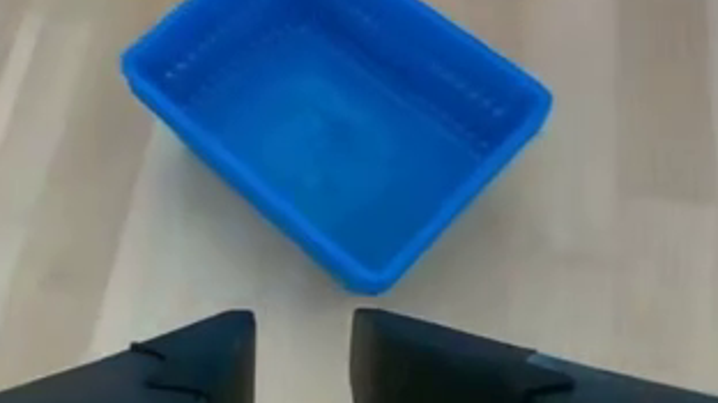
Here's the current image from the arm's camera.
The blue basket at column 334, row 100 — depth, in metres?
Maybe 0.391 metres.

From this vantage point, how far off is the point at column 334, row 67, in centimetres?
39.8 centimetres or so.

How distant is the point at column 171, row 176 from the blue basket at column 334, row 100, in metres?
Roughly 0.095 metres.

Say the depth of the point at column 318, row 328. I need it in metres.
Somewhere near 0.364 metres.

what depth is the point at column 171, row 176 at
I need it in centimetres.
I'd say 38.9 centimetres.

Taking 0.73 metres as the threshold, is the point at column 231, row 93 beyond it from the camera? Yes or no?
no

